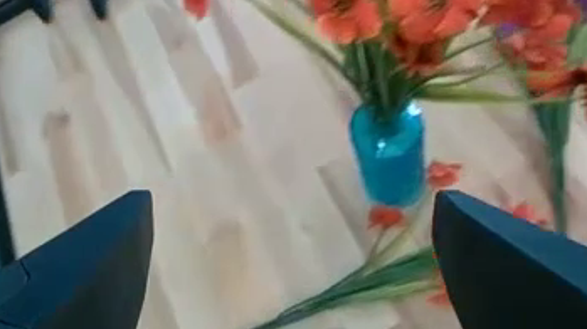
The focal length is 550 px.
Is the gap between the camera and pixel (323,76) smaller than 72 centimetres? Yes
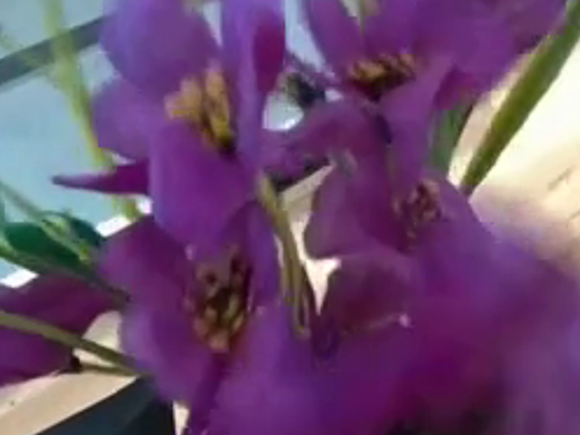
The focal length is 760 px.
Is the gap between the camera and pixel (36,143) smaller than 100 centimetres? No
